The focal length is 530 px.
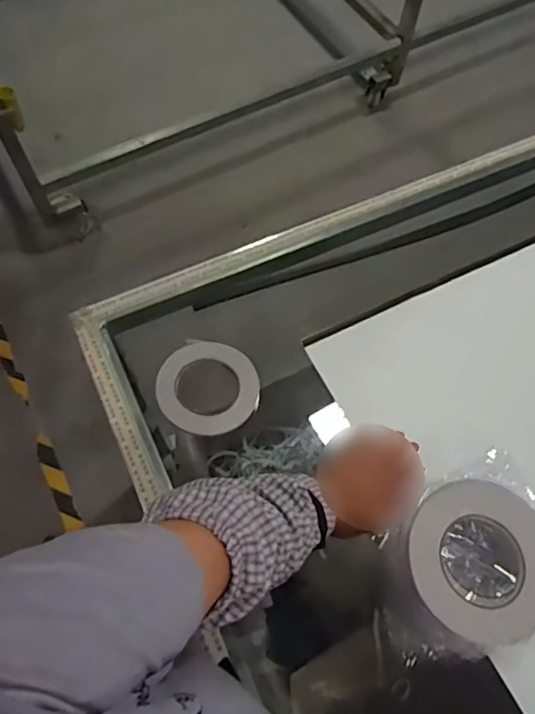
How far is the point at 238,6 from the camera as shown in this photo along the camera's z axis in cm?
221.3

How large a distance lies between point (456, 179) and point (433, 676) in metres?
1.127

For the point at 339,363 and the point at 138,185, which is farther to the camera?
the point at 138,185

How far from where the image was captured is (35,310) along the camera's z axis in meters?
1.649

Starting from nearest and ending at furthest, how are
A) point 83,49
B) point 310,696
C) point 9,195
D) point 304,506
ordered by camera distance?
1. point 304,506
2. point 310,696
3. point 9,195
4. point 83,49

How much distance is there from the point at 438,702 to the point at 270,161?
1594mm

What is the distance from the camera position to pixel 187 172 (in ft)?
5.593

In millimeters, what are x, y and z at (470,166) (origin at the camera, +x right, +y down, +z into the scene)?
(325, -305, 843)

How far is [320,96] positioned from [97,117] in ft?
2.844

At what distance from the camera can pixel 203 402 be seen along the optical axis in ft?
2.139

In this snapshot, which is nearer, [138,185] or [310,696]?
[310,696]

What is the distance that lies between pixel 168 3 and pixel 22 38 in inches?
24.65

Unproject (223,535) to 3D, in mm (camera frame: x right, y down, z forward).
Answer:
(-30, 120, 355)

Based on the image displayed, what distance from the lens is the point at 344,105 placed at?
2032mm

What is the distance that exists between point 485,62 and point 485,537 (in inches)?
80.33

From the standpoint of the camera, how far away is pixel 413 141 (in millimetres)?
1890

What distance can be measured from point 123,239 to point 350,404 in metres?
1.271

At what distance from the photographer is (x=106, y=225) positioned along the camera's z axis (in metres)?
1.724

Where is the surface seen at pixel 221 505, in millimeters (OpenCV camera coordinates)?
(-33, 106, 377)

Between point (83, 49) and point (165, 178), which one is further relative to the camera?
point (83, 49)

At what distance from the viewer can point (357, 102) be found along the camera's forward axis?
2.062 m

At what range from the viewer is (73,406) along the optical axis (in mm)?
1484

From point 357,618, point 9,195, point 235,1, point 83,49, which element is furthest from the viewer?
point 235,1
